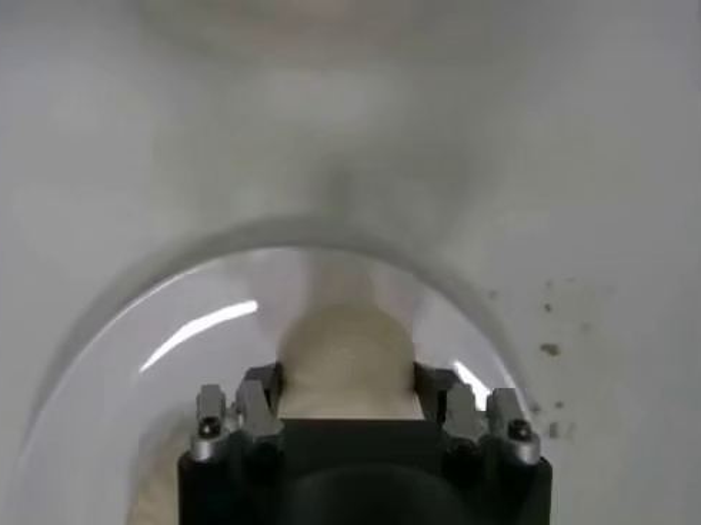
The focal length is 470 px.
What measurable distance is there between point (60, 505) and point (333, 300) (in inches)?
7.71

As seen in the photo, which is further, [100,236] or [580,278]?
[580,278]

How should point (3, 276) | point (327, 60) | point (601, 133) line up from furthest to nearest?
point (601, 133)
point (327, 60)
point (3, 276)

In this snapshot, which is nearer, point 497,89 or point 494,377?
point 494,377

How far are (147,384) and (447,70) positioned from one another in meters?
0.295

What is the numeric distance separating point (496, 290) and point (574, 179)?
0.345 feet

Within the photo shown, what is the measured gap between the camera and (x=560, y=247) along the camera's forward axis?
0.351 meters

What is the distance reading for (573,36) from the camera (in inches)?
14.55

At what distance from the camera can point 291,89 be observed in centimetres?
32.5

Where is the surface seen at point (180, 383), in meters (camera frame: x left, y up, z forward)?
(0.104, -0.073, 0.282)

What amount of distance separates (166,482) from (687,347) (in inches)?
14.68

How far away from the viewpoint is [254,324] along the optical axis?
0.962 feet

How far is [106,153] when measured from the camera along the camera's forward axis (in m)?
0.298

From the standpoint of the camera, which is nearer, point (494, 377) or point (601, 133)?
point (494, 377)

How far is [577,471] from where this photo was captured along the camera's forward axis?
33.6 cm

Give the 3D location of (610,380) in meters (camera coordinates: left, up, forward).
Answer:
(-0.187, -0.085, 0.348)

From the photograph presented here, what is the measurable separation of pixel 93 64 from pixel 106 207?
0.096 meters

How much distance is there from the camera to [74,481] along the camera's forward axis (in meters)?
0.260

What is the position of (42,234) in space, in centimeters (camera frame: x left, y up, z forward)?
(19.3, 1.7, 28.5)

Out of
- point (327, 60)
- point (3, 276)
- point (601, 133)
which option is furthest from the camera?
point (601, 133)

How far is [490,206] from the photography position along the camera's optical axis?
34.4cm

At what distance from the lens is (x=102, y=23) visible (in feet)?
1.003

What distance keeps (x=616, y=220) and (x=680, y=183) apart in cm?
6.4
